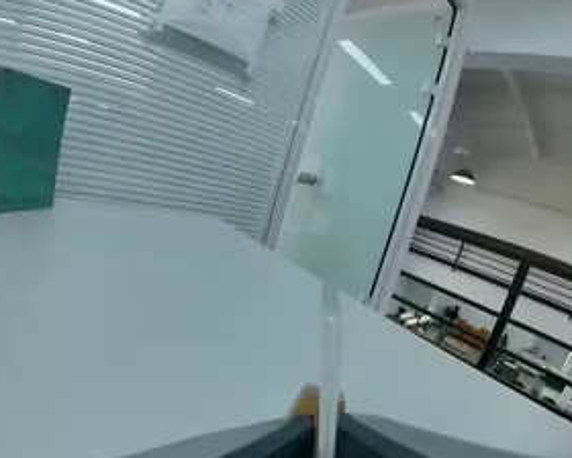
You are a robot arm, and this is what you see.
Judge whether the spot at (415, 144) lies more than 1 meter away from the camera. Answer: Yes.
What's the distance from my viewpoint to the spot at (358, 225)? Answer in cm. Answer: It's 195.5 centimeters away.
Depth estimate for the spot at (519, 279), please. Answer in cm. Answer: It's 143.0 centimeters away.
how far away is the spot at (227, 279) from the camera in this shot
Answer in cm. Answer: Estimated at 48.8 centimeters.
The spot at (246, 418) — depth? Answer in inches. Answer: Its depth is about 8.1 inches.
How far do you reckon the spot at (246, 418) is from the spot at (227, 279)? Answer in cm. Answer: Estimated: 29.6 centimeters.
